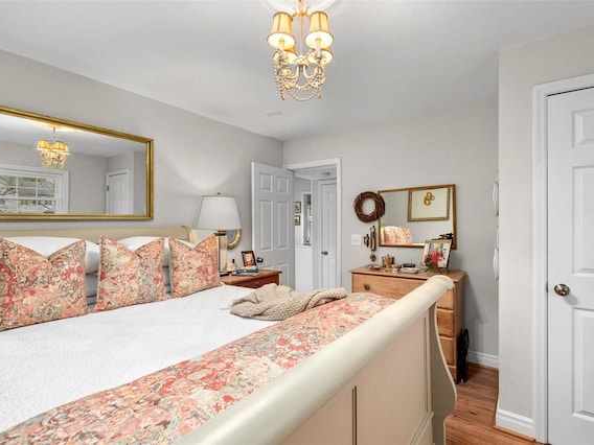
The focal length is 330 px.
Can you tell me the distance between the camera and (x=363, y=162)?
12.1 feet

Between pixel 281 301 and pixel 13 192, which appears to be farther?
pixel 13 192

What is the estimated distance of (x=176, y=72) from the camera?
234 cm

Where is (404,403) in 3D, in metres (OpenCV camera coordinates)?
(0.43, 0.73, 1.30)

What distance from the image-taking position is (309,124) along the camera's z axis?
3592mm

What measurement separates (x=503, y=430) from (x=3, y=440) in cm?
250

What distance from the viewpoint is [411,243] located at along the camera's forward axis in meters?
3.36

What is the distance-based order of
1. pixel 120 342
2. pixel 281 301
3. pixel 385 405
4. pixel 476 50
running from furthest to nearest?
1. pixel 476 50
2. pixel 281 301
3. pixel 120 342
4. pixel 385 405

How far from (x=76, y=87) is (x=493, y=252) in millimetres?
3609

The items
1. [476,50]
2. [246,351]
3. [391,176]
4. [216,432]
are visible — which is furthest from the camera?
[391,176]

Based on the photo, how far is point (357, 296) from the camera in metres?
1.61

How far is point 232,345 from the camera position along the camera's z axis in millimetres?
1024

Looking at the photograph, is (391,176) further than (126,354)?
Yes

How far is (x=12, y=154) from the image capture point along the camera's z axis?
6.82 ft

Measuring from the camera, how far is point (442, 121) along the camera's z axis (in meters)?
3.17

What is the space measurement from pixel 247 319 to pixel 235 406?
1206mm

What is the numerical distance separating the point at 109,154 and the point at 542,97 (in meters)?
2.98

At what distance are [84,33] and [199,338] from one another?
1.83 m

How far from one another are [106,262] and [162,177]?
119cm

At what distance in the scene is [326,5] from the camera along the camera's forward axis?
1.61 m

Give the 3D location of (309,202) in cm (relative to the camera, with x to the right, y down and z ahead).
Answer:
(20, -34, 547)

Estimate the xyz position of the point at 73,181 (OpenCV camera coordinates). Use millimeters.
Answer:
(-1595, -295, 2345)

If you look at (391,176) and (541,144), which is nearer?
(541,144)
